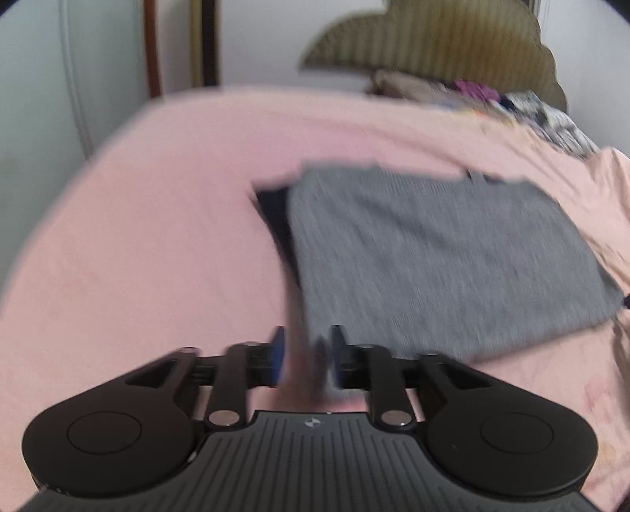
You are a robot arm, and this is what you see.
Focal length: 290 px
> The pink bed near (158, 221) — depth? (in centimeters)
25.2
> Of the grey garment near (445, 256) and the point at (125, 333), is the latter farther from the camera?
No
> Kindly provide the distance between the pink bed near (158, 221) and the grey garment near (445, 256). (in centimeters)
27.1
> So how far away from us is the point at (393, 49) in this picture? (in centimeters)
114.4
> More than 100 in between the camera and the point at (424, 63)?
No
